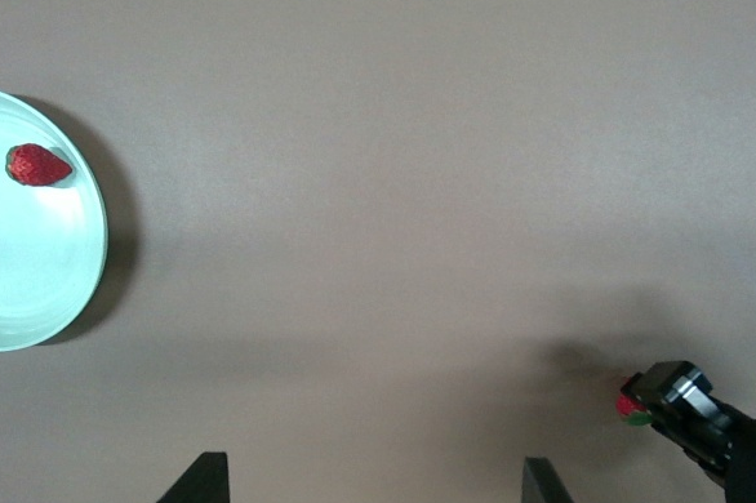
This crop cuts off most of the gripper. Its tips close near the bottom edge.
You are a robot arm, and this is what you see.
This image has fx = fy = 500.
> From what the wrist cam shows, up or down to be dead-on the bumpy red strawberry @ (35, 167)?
Up
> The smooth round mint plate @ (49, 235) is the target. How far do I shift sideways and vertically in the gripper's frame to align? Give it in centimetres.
Left by 27.2 cm, up by 9.0 cm
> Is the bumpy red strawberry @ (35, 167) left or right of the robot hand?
Left
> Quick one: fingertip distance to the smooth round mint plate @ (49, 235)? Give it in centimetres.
36.9 cm
